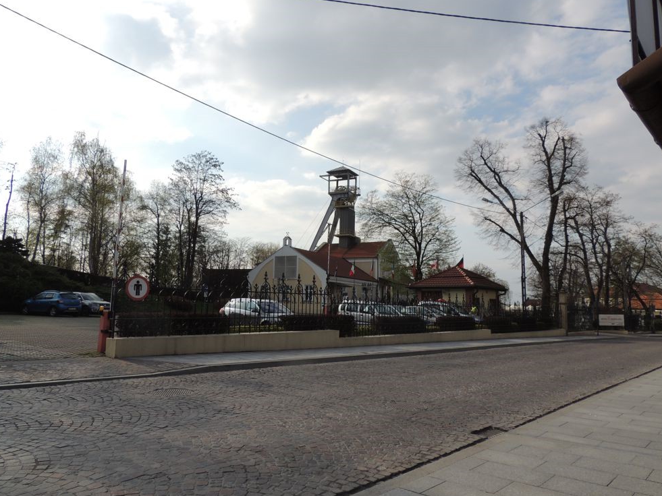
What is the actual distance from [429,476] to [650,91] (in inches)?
140

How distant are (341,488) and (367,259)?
66618 mm

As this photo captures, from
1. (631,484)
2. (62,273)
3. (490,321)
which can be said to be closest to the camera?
(631,484)

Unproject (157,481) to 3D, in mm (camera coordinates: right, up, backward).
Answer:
(-1459, -1968, -4078)

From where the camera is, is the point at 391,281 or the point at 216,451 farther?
the point at 391,281

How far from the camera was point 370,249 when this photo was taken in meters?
71.8

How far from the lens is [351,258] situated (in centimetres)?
7113

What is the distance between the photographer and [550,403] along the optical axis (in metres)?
8.45

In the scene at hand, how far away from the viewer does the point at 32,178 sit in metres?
43.9

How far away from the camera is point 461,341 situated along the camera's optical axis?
23.4 metres

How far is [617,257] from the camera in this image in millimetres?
53859

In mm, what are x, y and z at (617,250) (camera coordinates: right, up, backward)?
(31322, -263, -53140)

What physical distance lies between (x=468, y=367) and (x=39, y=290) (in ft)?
93.5

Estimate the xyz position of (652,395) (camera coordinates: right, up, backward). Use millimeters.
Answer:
(6197, -2858, -9385)

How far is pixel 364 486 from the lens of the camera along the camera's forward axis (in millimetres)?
4256

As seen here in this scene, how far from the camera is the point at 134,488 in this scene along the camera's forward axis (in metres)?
3.91

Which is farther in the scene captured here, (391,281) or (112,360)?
(391,281)

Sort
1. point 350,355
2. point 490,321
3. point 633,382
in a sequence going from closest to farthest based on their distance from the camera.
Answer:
point 633,382, point 350,355, point 490,321

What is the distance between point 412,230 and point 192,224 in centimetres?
2021

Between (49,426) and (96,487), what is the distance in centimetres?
233

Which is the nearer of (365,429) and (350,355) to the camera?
(365,429)

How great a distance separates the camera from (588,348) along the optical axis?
2257 centimetres

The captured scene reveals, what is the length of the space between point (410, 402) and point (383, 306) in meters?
12.3
